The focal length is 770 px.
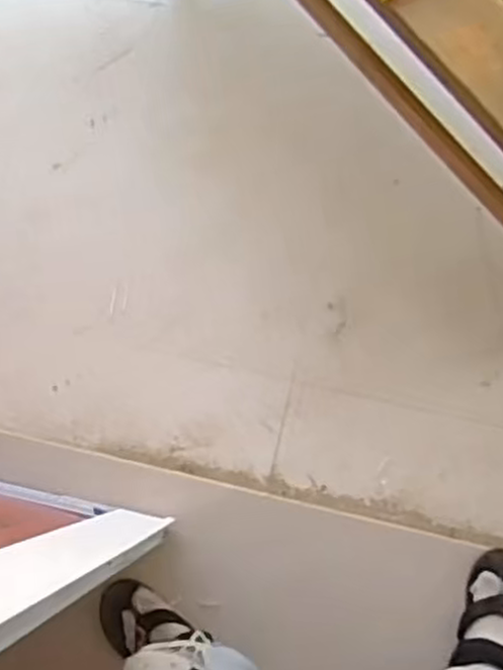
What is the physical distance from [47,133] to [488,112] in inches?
32.19

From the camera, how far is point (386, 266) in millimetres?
1347

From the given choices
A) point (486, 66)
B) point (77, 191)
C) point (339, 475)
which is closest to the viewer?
point (486, 66)

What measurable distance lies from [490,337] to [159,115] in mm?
691

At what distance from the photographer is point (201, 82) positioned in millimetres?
1463

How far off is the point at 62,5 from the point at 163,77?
0.778 ft

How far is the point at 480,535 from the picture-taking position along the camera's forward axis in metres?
1.236

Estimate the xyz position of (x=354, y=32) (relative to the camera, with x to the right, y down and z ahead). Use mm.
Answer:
(142, -422, 1160)

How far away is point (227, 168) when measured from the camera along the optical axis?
4.594 feet

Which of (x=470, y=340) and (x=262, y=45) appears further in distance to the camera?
(x=262, y=45)

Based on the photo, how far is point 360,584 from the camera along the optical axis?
1252 mm

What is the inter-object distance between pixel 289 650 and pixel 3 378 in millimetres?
683

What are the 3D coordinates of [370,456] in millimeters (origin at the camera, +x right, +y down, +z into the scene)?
(196, 205, 1285)

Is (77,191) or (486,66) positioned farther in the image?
(77,191)

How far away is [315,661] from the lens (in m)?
1.238

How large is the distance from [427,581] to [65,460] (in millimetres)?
664

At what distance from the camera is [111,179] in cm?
140.0

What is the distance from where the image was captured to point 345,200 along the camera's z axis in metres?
1.371

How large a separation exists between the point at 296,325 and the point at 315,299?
57 mm

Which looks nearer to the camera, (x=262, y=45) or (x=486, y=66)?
(x=486, y=66)

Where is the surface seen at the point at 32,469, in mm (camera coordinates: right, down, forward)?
(-398, 247, 1365)

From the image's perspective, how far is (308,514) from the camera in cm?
128.0

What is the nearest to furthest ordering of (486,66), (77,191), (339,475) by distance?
(486,66)
(339,475)
(77,191)
